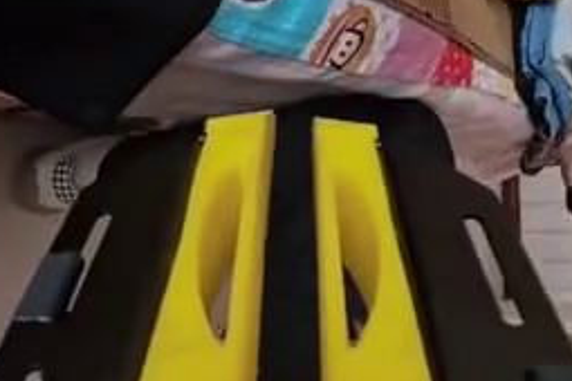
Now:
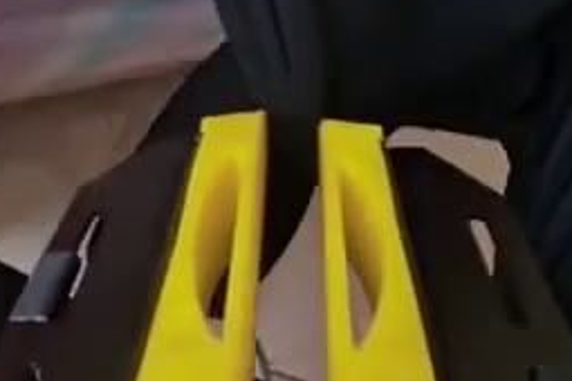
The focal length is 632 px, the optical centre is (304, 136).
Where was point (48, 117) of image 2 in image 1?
out of view
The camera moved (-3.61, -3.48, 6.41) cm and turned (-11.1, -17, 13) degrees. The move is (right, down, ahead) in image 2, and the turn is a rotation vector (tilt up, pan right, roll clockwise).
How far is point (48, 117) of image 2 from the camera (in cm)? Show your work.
In image 1: out of view, so can't triangulate
Depth ≈ 67.1 cm
